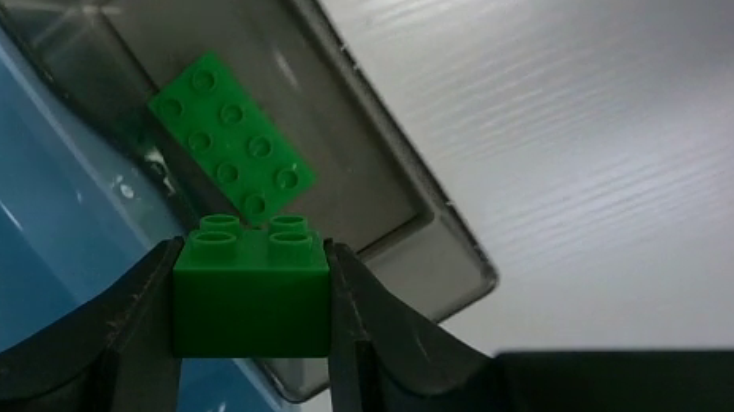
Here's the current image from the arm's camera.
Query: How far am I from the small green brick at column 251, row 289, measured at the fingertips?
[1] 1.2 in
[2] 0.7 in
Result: [1]
